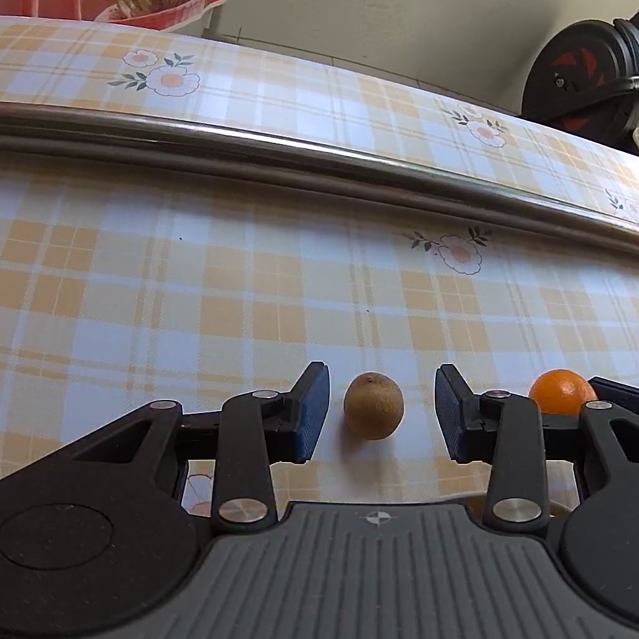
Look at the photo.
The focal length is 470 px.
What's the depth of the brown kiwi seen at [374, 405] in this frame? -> 181 mm
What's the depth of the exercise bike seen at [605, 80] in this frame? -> 1049 mm
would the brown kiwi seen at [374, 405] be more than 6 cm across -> No
